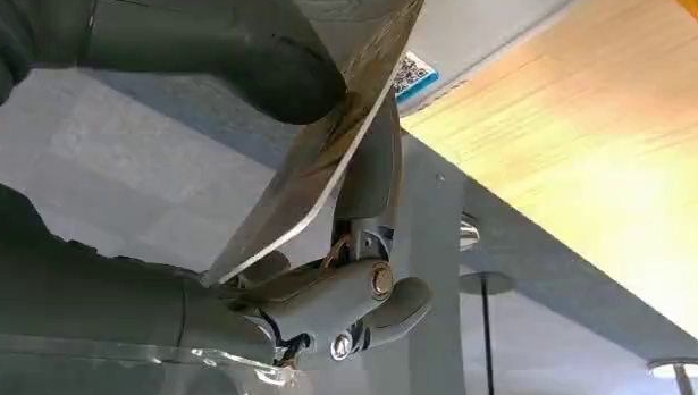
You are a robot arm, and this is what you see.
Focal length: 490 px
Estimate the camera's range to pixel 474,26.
0.13 m

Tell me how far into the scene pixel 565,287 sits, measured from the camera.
2.16 m

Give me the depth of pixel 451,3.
0.12 m

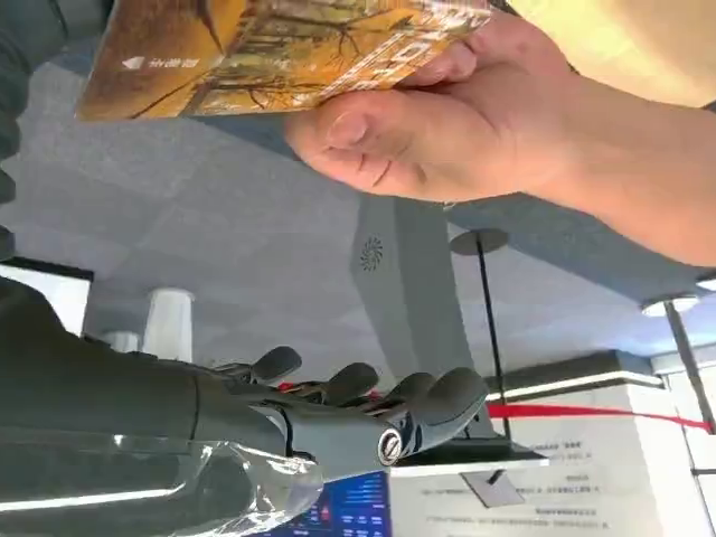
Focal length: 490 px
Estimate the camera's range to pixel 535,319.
3.71 m

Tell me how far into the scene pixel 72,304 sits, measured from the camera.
2.38 m

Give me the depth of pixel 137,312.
2.98 m

